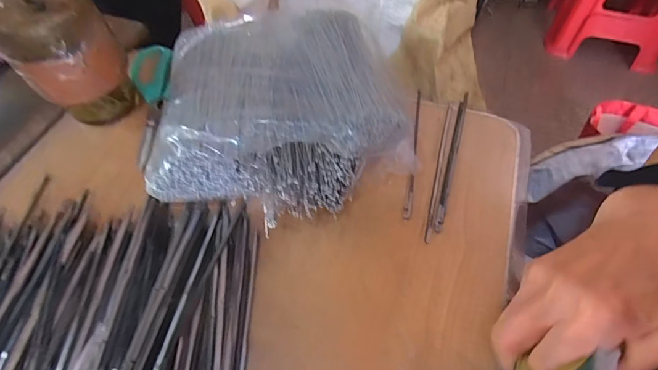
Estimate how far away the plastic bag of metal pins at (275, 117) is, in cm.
35.1
